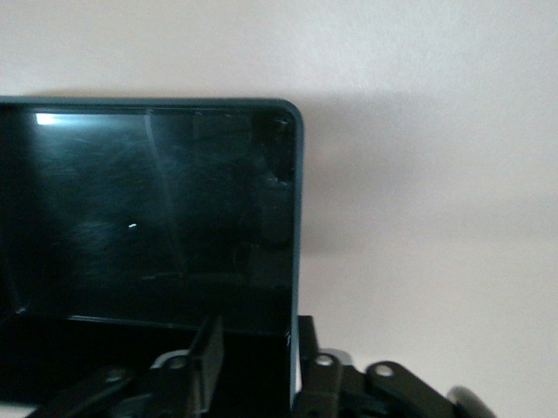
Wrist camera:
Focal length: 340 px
Prompt: What horizontal-and-vertical displacement aligns the gripper with the box seen at 296,219?
Response: right: 0.8 inches, up: 1.9 inches

Prompt: What's the approach-axis offset to the box seen at 296,219 from the fingertips?
Response: approx. 2.1 inches

